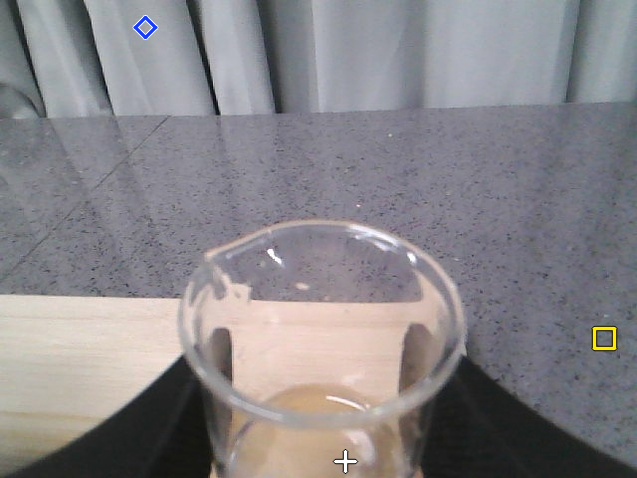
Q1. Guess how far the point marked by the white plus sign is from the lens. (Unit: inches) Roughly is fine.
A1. 4 inches

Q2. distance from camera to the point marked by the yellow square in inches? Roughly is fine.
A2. 9 inches

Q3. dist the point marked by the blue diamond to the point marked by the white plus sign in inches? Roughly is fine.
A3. 20 inches

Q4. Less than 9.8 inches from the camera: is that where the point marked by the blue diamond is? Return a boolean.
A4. false

